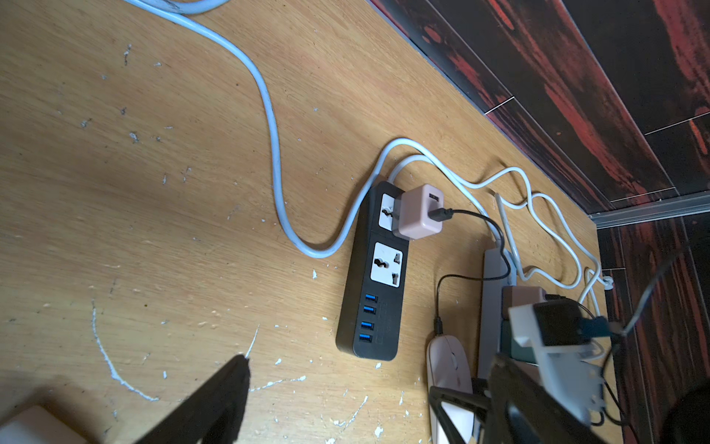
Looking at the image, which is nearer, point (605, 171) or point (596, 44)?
point (596, 44)

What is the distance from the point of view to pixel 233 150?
21.4 centimetres

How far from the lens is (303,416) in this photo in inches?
8.03

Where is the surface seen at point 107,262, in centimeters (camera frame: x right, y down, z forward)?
(-16.5, 2.2, 16.0)

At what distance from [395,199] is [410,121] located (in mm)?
148

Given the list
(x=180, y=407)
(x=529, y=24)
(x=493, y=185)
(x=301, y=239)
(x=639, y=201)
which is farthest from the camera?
(x=639, y=201)

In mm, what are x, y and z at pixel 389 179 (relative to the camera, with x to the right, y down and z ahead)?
(30, -50, 296)

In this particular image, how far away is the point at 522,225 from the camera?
462 mm

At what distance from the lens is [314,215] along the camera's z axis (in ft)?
0.796

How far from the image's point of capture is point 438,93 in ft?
1.318

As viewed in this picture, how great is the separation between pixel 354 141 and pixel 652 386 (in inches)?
31.07

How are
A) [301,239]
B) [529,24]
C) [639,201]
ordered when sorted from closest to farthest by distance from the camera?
1. [301,239]
2. [529,24]
3. [639,201]

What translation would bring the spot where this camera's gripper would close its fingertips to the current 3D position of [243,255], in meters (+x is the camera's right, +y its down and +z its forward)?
(-0.098, -0.027, 0.107)

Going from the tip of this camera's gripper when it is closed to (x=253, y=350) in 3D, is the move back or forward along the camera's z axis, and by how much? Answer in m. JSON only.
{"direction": "forward", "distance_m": 0.098}

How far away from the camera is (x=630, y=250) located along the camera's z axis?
63.3 centimetres

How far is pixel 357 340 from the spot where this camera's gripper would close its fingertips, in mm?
120

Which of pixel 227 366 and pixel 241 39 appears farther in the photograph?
pixel 241 39

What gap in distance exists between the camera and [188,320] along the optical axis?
176mm

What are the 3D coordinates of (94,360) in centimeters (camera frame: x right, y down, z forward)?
(-16.1, 7.6, 14.8)

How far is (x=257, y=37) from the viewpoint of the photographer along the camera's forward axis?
0.815 feet

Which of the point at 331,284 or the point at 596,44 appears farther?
the point at 596,44

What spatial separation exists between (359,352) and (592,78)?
50.3 centimetres

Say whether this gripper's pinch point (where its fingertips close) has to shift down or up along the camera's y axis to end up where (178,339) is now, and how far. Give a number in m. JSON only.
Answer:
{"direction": "down", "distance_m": 0.023}

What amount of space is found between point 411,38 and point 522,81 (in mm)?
195

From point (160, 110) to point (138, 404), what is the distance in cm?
19.2

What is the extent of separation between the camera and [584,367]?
0.198 meters

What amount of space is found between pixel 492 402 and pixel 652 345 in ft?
2.526
